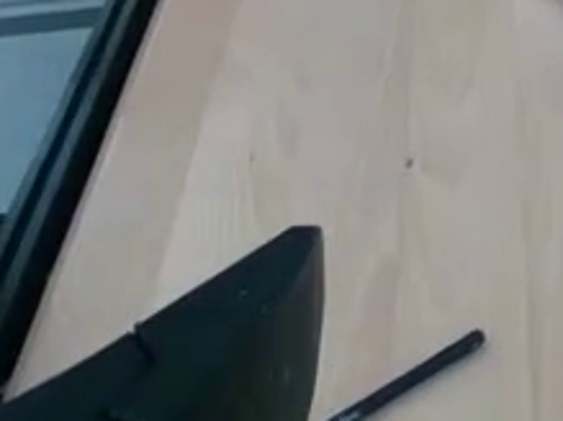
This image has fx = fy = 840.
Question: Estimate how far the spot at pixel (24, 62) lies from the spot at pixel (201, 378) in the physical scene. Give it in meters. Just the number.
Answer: 1.968

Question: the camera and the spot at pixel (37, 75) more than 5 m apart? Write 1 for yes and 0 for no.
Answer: 0

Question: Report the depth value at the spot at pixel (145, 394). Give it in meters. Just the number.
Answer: 0.068

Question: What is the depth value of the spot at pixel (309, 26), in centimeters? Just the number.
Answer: 40.9

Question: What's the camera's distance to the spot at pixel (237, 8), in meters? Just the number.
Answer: 0.434

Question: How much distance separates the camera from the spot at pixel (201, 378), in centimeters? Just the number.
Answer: 7.0

